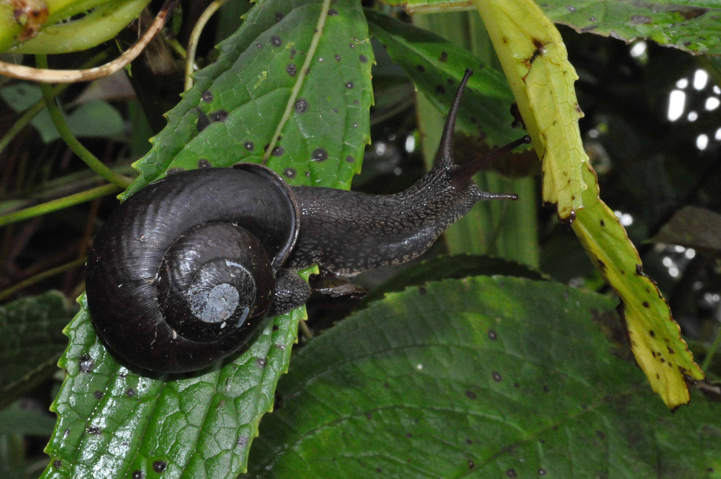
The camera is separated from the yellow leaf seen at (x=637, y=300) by 13 cm.
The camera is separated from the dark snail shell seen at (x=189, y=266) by 13 cm.
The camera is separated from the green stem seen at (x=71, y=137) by 14 cm.
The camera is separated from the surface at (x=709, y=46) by 14 cm.
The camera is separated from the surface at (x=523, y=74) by 12 cm.
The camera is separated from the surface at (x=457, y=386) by 16 cm.
